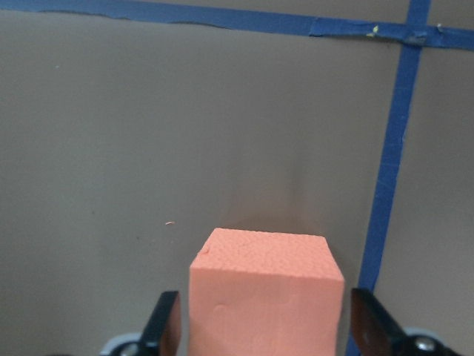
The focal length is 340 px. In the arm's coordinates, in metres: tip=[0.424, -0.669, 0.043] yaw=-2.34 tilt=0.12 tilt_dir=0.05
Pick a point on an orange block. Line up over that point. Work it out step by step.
Orange block: at (265, 289)
Going straight down, the gripper lands at: (264, 303)
Offset right in the image ≈ 0.002 m
Offset up in the image ≈ 0.018 m
Image right, in the arm's axes = (cos(yaw), sin(yaw)) = (cos(-2.34), sin(-2.34)) = (-0.696, -0.718)
Image up, in the arm's axes = (-sin(yaw), cos(yaw)) = (0.718, -0.696)
Move = offset right × image right + offset up × image up = 0.002 × (-0.696, -0.718) + 0.018 × (0.718, -0.696) = (0.012, -0.014) m
Goal = tip + move = (0.424, -0.669) + (0.012, -0.014) = (0.436, -0.683) m
Length of the move = √(0.012² + (-0.014)²) = 0.018 m
Already lined up (within 0.02 m)? 0.018 < 0.02, so yes
